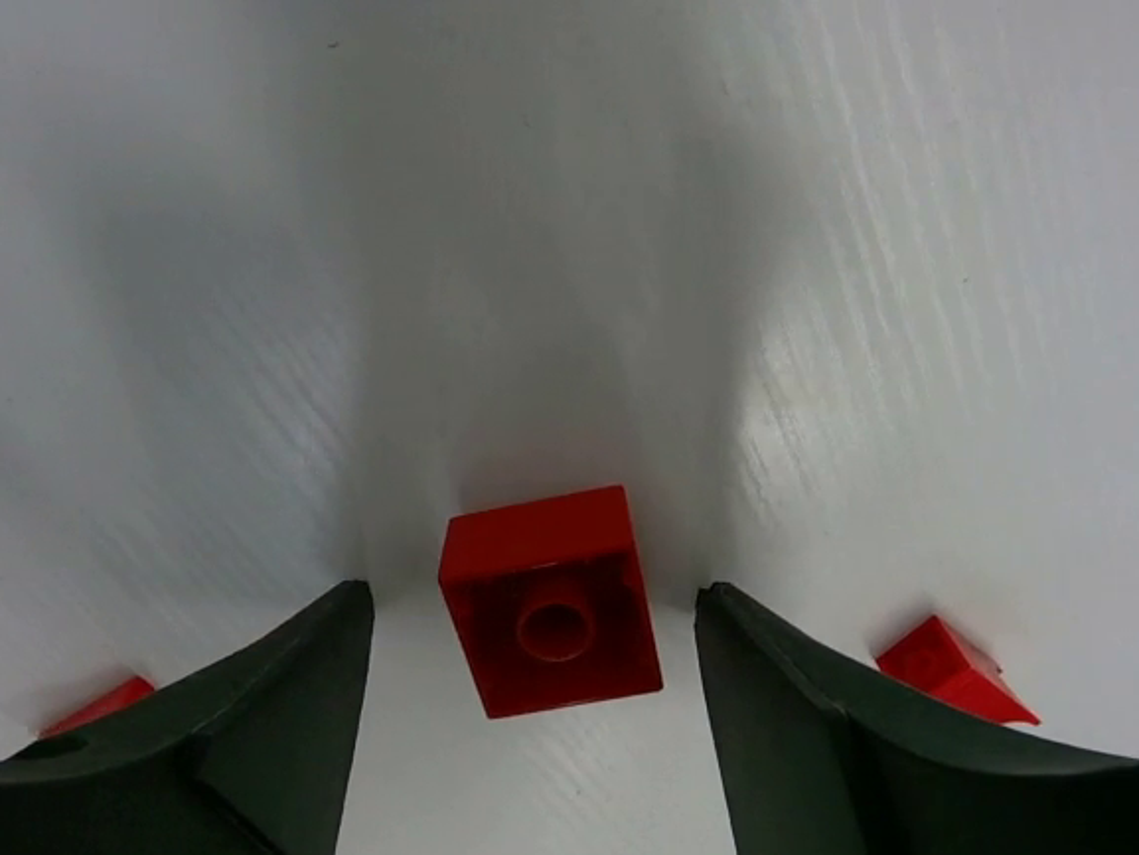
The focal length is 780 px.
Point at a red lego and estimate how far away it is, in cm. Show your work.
Pixel: (543, 593)
Edges: (526, 505), (565, 706)
Apparent size = sqrt((565 - 526)^2 + (706 - 505)^2) = 205 px
Actual size: about 3.6 cm
Depth = focal length * actual size / apparent size = 780 * 3.6 / 205 = 13.7 cm
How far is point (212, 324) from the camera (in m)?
0.124
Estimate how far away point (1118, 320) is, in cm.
12.6
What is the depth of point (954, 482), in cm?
14.0
